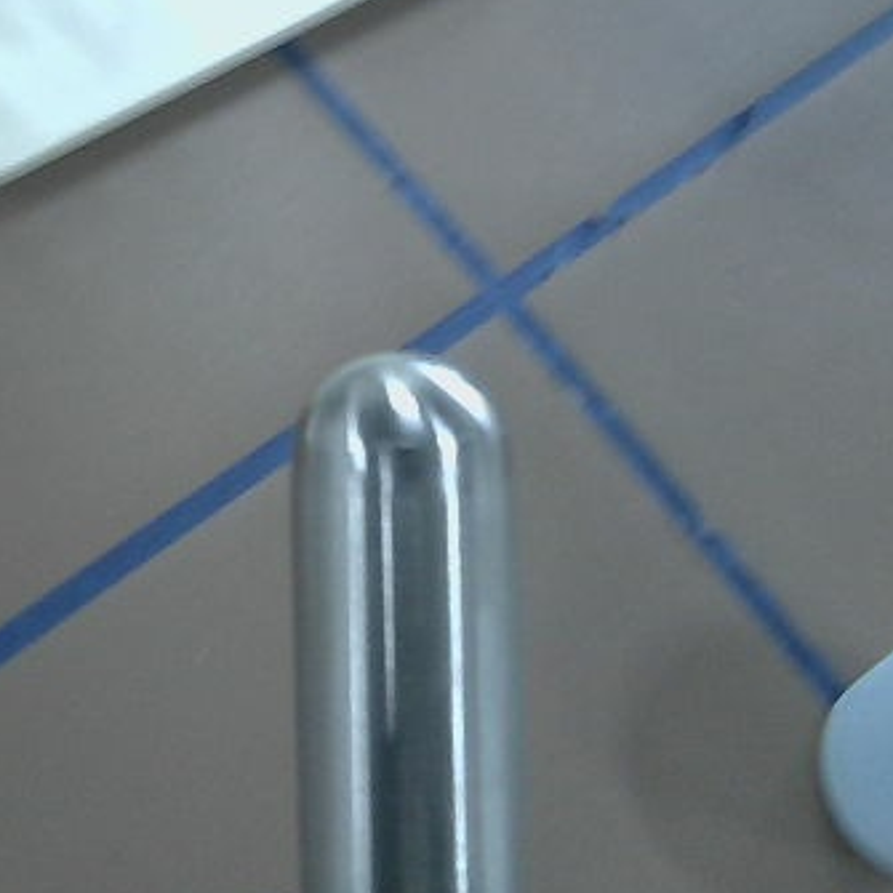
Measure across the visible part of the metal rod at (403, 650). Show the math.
Real span ≈ 2.0 cm
Opposite edges: (299, 653), (515, 648)
Apparent span = √((515 - 299)² + (653 - 648)²) = 216 px
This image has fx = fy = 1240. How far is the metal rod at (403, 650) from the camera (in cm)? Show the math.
Depth = focal length · real span / apparent span = 1240 · 2.0 / 216 = 11.5 cm
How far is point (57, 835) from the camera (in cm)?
35.8
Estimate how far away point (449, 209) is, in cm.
47.9
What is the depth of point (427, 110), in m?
0.50
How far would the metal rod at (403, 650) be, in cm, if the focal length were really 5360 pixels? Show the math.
Depth = focal length · real span / apparent span = 5360 · 2.0 / 216 = 49.6 cm
